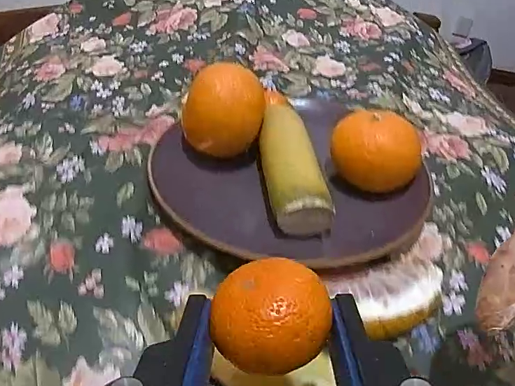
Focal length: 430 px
Would a 7 cm slot accommodate the small orange at <270, 311> widthwise? (yes/no) yes
Could you tell me the width of the long yellow-green fruit at <298, 191>? A rough figure will do. Reply in plain English. A grasp on the long yellow-green fruit at <298, 191> requires a jaw opening of about 3 cm.
The tiny orange fruit at <223, 108> — how wide is it in reality? A rough figure will do. Reply in plain English. Edge to edge, the tiny orange fruit at <223, 108> spans 5 cm.
